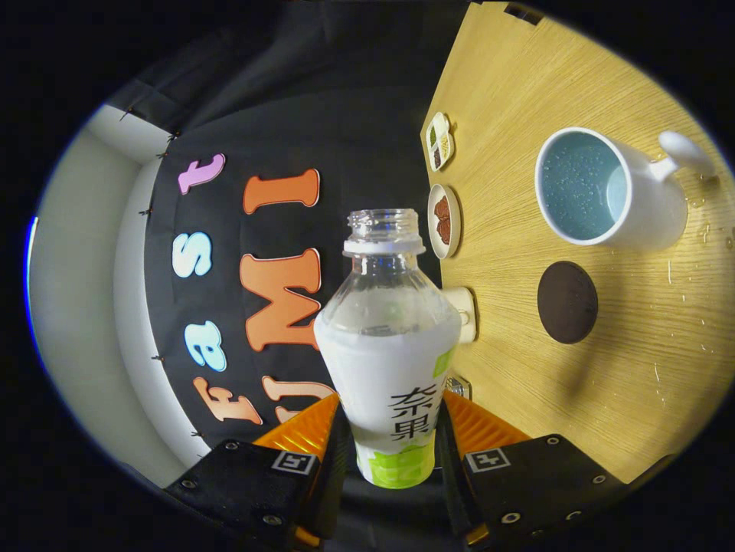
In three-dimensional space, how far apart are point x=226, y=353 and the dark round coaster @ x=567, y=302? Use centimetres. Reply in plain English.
Straight line: 98.4 cm.
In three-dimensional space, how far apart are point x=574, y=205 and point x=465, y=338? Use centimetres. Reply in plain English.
Straight line: 37.0 cm.
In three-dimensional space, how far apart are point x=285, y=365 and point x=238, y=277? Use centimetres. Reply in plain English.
Straight line: 37.2 cm.
